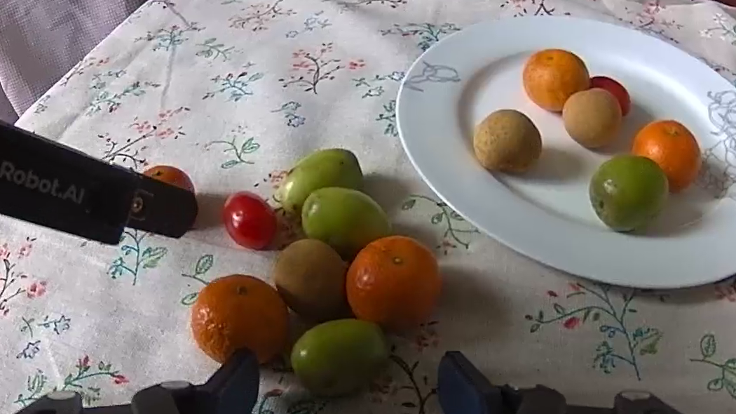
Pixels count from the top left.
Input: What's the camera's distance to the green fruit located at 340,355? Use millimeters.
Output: 156 millimeters
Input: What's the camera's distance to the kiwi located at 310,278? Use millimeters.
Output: 178 millimeters
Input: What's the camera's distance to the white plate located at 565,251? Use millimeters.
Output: 182 millimeters
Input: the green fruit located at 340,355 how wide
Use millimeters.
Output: 31 millimeters
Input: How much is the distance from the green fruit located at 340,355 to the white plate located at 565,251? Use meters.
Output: 0.092 meters
